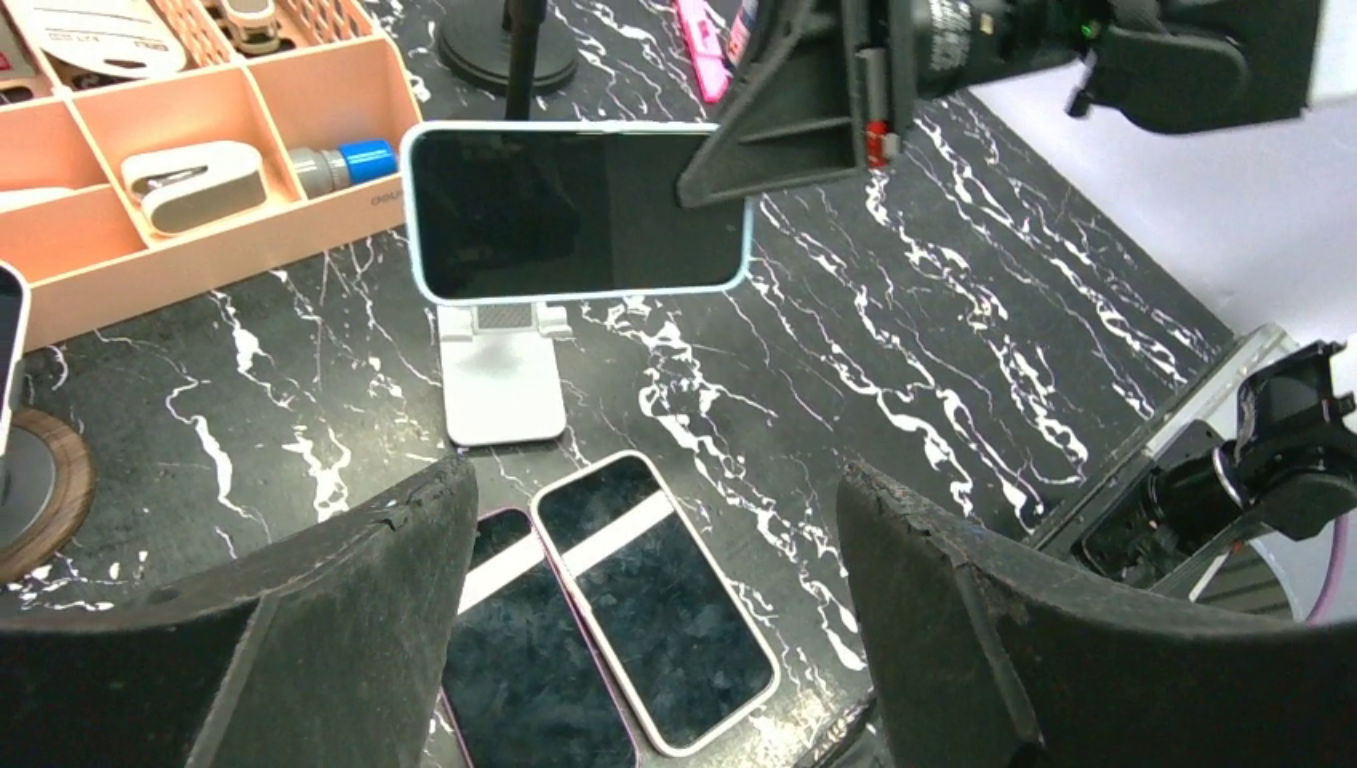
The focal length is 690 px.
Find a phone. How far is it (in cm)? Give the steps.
Pixel: (685, 648)
Edge pixels: (574, 476), (730, 725)
Size in pixels = √((730 − 574)² + (725 − 476)²) = 294 px
Real size ≈ 15.0 cm
Depth = focal length × real size ÷ size in pixels = 690 × 15.0 ÷ 294 = 35.2 cm
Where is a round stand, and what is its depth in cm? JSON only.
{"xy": [48, 495], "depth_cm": 31.3}
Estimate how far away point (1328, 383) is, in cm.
38.2
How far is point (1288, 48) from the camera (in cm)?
25.8
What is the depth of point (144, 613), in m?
0.07
